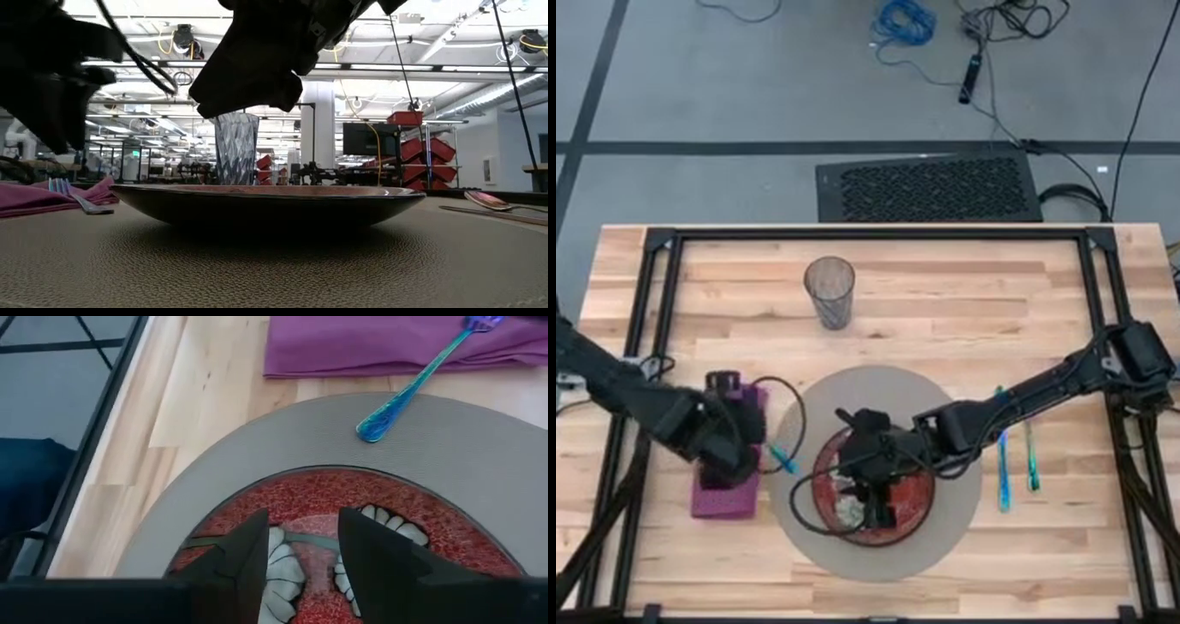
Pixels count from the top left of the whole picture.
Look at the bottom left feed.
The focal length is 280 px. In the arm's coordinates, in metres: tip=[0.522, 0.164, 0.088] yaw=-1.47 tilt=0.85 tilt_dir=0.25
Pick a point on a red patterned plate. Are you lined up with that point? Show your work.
Red patterned plate: pixel (325, 490)
Spot straight below the gripper: (313, 556)
Error right in the image ≈ 0.011 m
Error up in the image ≈ 0.039 m
Image right, in the arm's axes = (cos(yaw), sin(yaw)) = (cos(-1.47), sin(-1.47)) = (0.101, -0.995)
Image up, in the arm's axes = (-sin(yaw), cos(yaw)) = (0.995, 0.101)
Move = error right × image right + error up × image up = 0.011 × (0.101, -0.995) + 0.039 × (0.995, 0.101) = (0.040, -0.007) m
New position = tip + move = (0.522, 0.164) + (0.040, -0.007) = (0.562, 0.157) m
Length of the move = √(0.040² + (-0.007)²) = 0.041 m
Lined up (within 0.02 m)? 0.041 ≥ 0.02, so no
